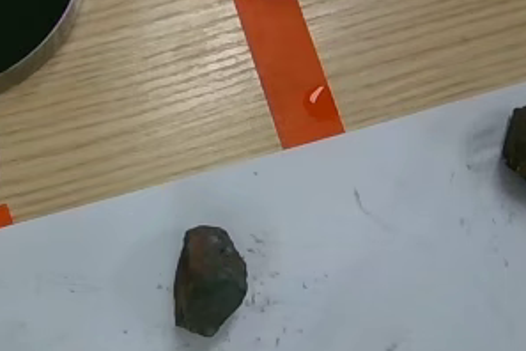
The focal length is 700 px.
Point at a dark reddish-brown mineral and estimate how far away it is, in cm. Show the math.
Position in the image: (211, 280)
Edge pixels: (210, 227), (210, 335)
Size in the image = 335 - 227 = 108 px
Real size ~ 2.9 cm
Depth = focal length * real size / size in the image = 700 * 2.9 / 108 = 18.8 cm
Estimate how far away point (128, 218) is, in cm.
20.2
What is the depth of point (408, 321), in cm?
19.9
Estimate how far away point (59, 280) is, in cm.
19.6
